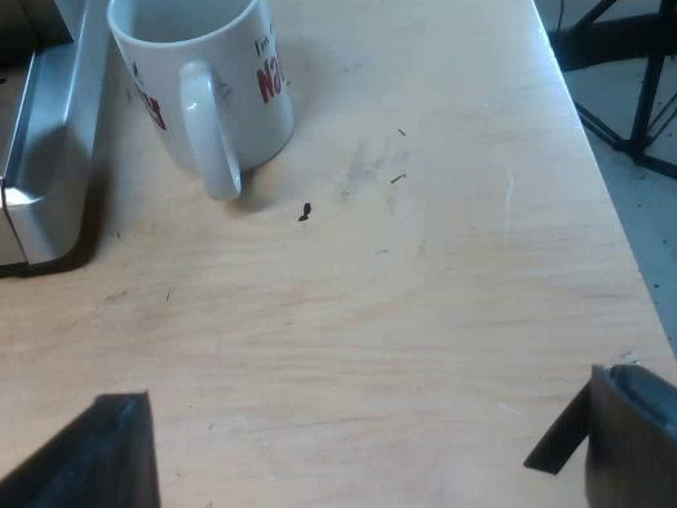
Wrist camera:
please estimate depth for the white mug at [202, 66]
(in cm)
~39.3 centimeters
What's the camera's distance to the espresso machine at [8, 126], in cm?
~42.2 centimeters
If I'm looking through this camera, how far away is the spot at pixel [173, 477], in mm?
~351 millimeters
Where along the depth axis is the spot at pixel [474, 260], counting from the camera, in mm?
~400 millimeters
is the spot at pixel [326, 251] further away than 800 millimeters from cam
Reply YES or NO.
NO
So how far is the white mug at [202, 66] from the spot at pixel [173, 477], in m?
~0.196 meters
